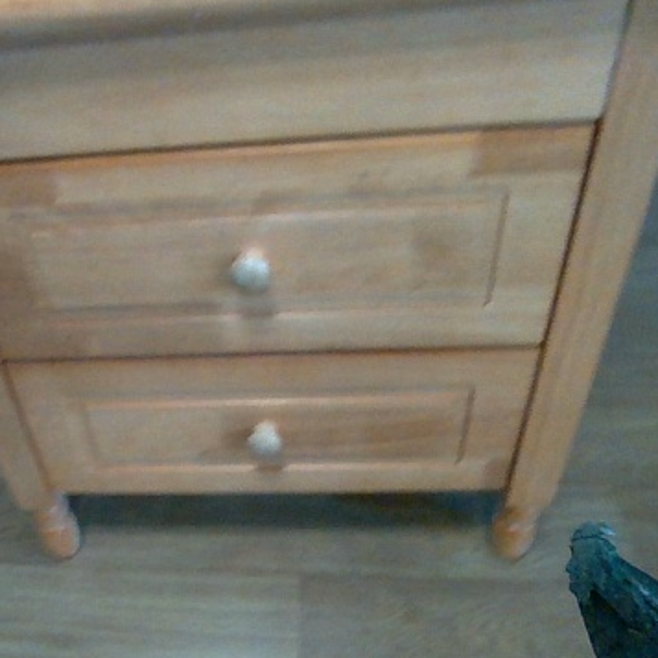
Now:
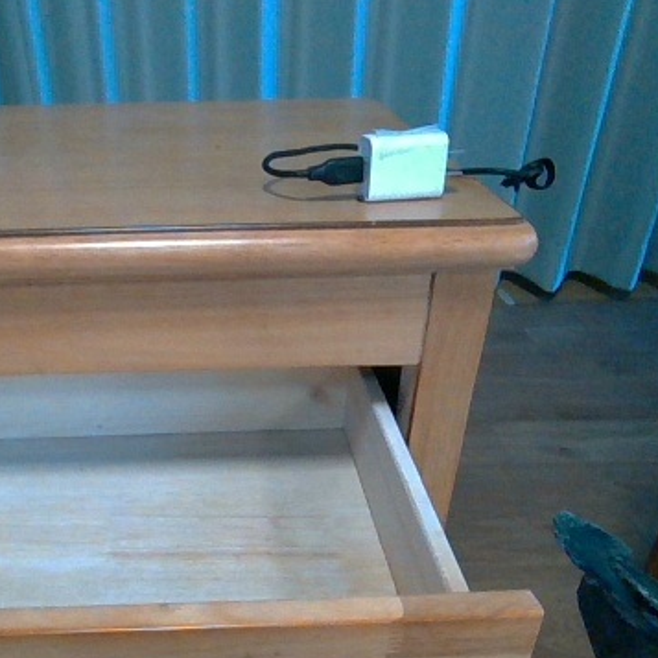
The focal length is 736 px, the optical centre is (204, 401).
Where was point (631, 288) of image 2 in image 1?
out of view
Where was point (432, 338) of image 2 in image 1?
[622, 81]
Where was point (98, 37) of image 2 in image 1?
out of view
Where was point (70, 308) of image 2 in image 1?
[196, 62]
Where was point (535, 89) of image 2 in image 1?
out of view
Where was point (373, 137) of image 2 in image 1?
out of view
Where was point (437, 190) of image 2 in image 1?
out of view
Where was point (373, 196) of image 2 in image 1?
out of view
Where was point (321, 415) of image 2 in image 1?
hidden
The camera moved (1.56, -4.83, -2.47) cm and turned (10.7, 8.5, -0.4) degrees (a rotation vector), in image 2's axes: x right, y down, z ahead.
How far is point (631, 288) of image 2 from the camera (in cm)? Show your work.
Same point in image 1: out of view, so can't triangulate
Estimated depth ≈ 157.5 cm
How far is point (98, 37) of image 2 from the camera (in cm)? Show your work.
Same point in image 1: out of view, so can't triangulate
Estimated depth ≈ 128.9 cm
